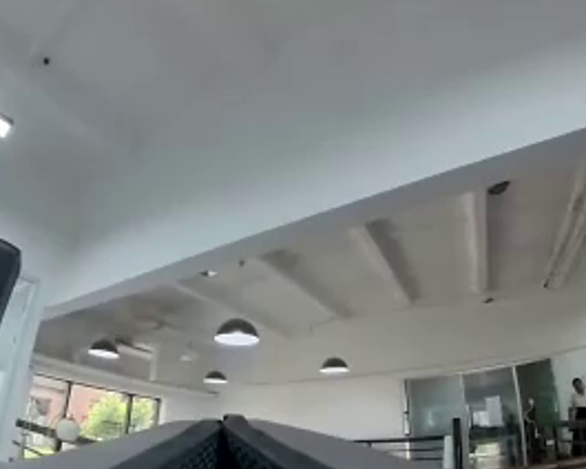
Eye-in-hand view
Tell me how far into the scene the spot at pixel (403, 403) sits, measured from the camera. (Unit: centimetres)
Approximately 569.7 centimetres
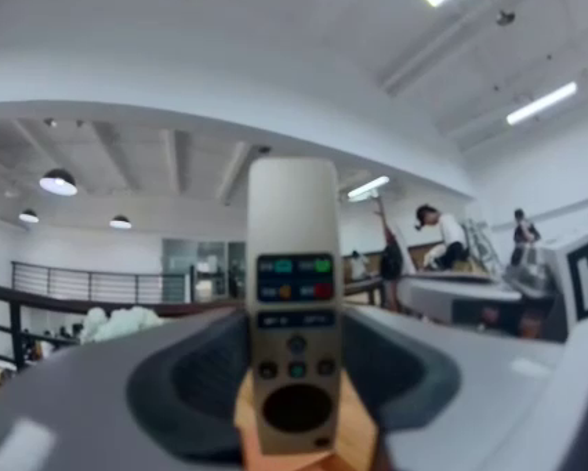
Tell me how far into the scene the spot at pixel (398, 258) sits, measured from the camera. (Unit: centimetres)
Approximately 136.3 centimetres
